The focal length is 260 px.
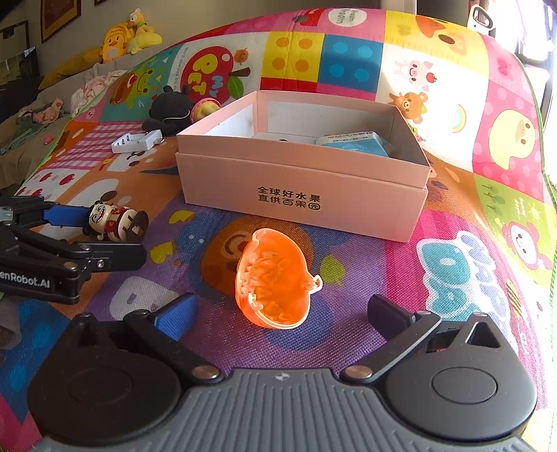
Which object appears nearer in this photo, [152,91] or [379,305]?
[379,305]

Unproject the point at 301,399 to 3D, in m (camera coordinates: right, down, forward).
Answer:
(0.004, 0.035, 0.048)

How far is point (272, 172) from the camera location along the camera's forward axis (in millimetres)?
183

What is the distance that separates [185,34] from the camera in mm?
1001

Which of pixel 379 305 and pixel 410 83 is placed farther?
pixel 410 83

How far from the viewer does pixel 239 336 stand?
0.138 metres

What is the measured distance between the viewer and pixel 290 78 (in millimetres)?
381

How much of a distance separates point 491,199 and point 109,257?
1.615ft

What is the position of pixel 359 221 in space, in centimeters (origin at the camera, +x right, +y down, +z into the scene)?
(5.8, -1.0, 19.2)

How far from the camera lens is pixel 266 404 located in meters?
0.046

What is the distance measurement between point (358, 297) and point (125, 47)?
5.484 feet

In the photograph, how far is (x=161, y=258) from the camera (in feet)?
0.590

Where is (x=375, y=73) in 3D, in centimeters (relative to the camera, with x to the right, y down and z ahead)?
(15.1, -26.1, 34.2)

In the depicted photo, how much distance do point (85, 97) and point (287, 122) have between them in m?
1.136

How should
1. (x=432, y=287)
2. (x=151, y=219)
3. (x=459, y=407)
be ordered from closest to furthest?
(x=459, y=407), (x=432, y=287), (x=151, y=219)

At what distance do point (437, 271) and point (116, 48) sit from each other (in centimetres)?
175.9

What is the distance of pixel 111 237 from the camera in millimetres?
169

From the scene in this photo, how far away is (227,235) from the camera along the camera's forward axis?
0.200m

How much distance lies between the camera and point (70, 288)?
9.3cm

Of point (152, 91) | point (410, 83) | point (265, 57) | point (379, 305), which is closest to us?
point (379, 305)

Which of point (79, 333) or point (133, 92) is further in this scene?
point (133, 92)

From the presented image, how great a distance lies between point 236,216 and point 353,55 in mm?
339

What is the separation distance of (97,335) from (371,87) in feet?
1.475
